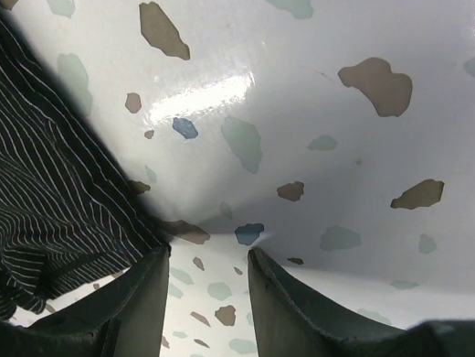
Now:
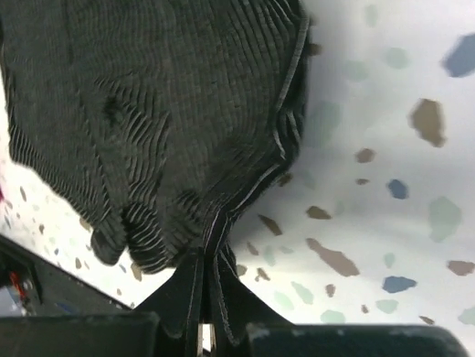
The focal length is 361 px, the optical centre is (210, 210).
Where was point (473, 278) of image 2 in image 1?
[308, 198]
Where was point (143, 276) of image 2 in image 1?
hidden
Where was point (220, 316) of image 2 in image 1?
on the gripper
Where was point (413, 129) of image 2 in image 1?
[154, 48]
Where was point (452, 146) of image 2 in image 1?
[200, 50]
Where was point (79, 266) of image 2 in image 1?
hidden
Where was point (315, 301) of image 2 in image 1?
[194, 279]
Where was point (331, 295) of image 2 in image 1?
[202, 267]
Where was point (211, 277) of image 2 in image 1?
on the gripper
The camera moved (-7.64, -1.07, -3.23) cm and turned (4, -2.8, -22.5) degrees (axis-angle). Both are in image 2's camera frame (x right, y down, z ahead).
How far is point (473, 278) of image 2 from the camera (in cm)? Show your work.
In image 1: (308, 198)
Lens distortion: too large to triangulate
Depth by eye ≈ 15.2 cm
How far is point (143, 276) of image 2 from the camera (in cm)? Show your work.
In image 1: hidden, so can't triangulate
Depth by eye ≈ 32.4 cm
